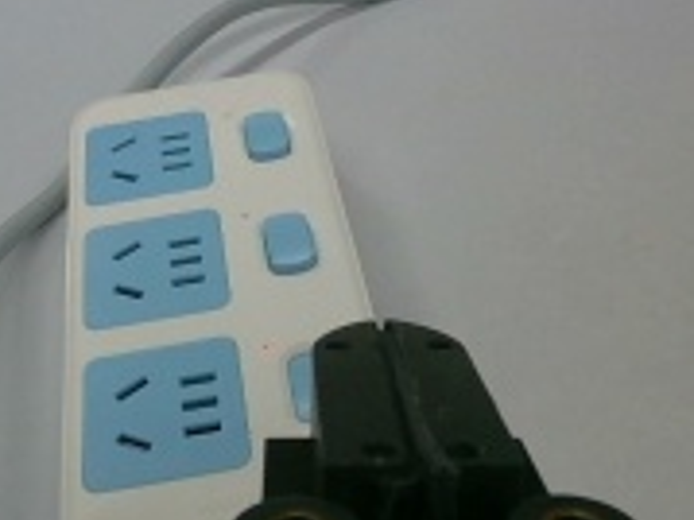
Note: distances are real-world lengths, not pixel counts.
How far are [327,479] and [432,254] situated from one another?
16.8 centimetres

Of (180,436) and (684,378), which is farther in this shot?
(684,378)

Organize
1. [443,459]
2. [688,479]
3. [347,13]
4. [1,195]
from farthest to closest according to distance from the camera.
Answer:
[347,13], [1,195], [688,479], [443,459]

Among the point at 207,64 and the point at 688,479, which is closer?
the point at 688,479

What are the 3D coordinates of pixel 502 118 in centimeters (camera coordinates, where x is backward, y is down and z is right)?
(-28.5, -4.6, 5.1)

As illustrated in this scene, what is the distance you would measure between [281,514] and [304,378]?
4.26 inches

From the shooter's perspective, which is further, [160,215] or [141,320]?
[160,215]

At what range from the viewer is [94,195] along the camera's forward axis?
221 mm

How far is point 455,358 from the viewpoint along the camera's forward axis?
0.335 feet

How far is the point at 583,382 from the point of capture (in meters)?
0.210

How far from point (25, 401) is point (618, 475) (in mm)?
147

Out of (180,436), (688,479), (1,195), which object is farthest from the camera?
(1,195)

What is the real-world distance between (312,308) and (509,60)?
0.511 feet

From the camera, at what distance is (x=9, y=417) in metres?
0.208

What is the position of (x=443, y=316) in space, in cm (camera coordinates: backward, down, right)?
(-22.7, 1.5, 2.6)

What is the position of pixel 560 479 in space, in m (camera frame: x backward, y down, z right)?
(-0.191, 0.050, 0.049)

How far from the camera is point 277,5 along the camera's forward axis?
1.039ft

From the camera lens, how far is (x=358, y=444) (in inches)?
3.21

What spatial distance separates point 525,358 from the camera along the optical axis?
216mm

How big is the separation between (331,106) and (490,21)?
7.6 cm

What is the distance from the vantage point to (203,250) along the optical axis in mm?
206

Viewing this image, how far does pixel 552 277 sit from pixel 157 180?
111 millimetres

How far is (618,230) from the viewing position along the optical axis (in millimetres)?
246
